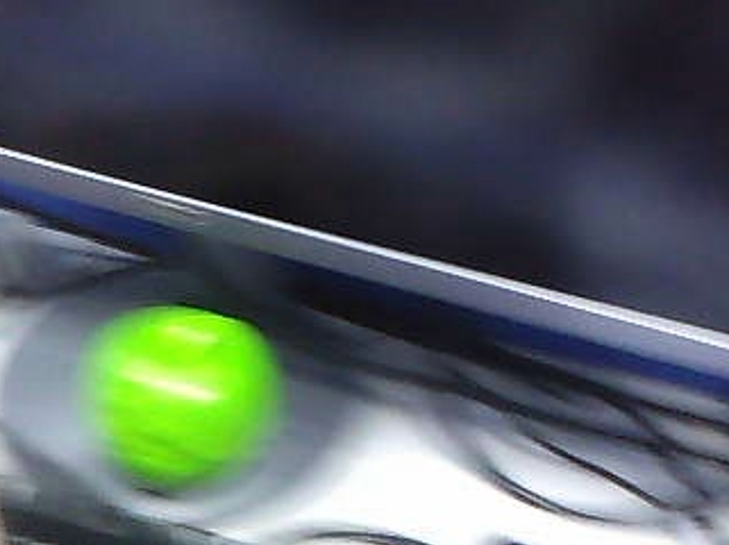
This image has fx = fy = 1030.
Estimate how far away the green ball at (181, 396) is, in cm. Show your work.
True span ~ 8.5 cm
Opposite edges: (181, 307), (181, 493)
Span in the image = 493 - 307 = 186 px
Distance from the camera = focal length * true span / span in the image = 1030 * 8.5 / 186 = 47.1 cm
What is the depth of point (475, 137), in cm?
40.7
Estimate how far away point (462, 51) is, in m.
0.392
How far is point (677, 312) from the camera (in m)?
0.417
